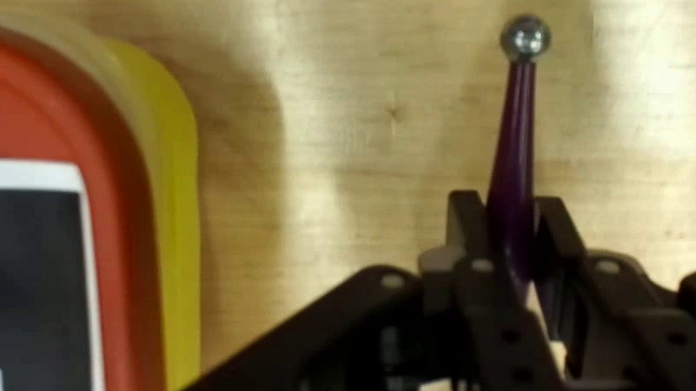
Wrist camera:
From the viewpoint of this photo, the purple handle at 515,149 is 0.138 m away.
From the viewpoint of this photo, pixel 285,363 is 0.099 m away.
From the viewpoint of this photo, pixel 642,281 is 0.121 m away.
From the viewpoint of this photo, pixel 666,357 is 0.091 m away.
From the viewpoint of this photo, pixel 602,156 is 0.183 m away.
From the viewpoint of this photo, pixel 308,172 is 0.193 m away.
